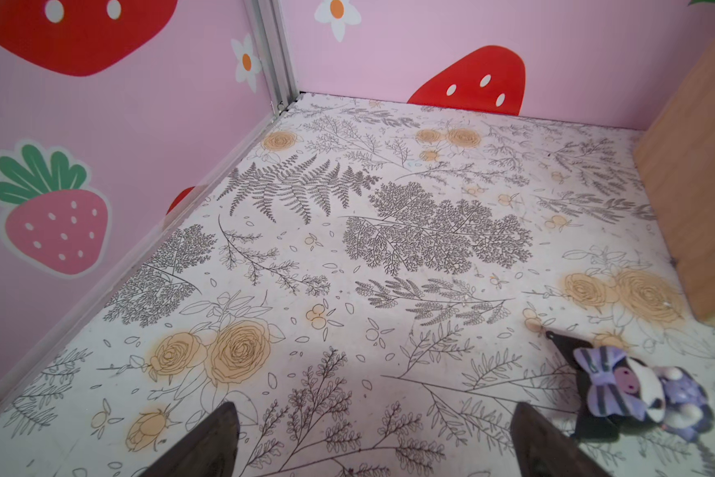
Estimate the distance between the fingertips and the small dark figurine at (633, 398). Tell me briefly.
12.0 centimeters, roughly.
